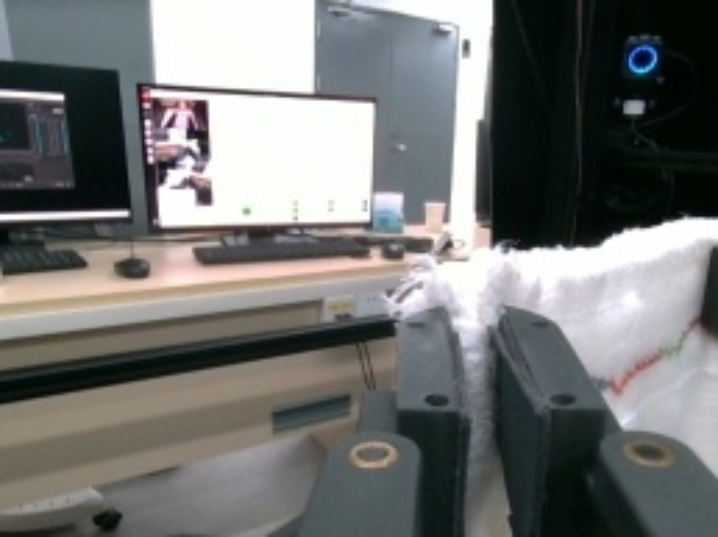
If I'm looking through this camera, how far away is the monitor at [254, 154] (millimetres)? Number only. 1555
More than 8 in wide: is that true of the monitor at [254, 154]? Yes.
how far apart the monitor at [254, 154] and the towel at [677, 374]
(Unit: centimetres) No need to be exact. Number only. 153
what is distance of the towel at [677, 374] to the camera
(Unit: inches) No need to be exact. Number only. 7
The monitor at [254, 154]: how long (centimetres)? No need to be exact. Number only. 60
